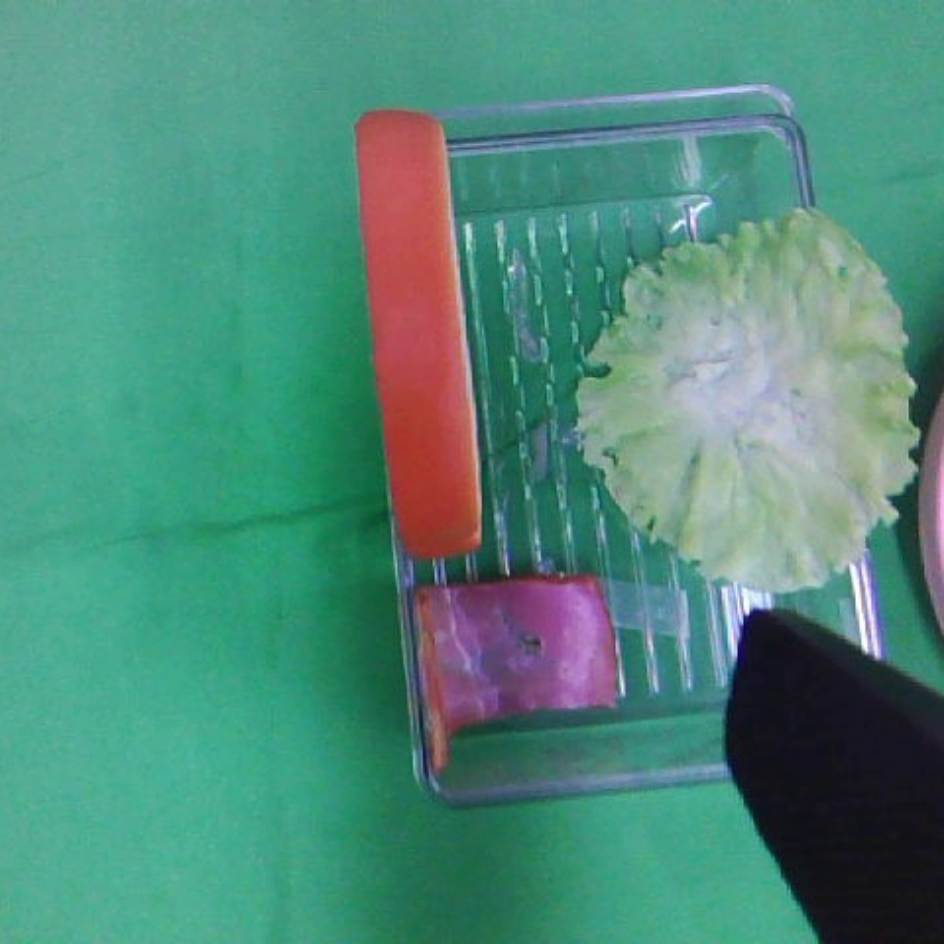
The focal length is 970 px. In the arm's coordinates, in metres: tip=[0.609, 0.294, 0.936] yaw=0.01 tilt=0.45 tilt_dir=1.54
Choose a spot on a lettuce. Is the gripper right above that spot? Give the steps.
Lettuce: at (748, 431)
Where the gripper would land: (314, 576)
Gap right in the picture: about 0.136 m
Gap up in the picture: about 0.050 m
Picture right, in the arm's axes = (cos(yaw), sin(yaw)) = (cos(0.01), sin(0.01)) = (1.000, 0.010)
Picture up, in the arm's axes = (-sin(yaw), cos(yaw)) = (-0.010, 1.000)
Move = gap right * picture right + gap up * picture up = 0.136 * (1.000, 0.010) + 0.050 * (-0.010, 1.000) = (0.136, 0.051) m
New position = tip + move = (0.609, 0.294) + (0.136, 0.051) = (0.745, 0.345) m
Distance to move = sqrt(0.136^2 + 0.051^2) = 0.145 m
Lined up (within 0.02 m)? 0.145 >= 0.02, so no
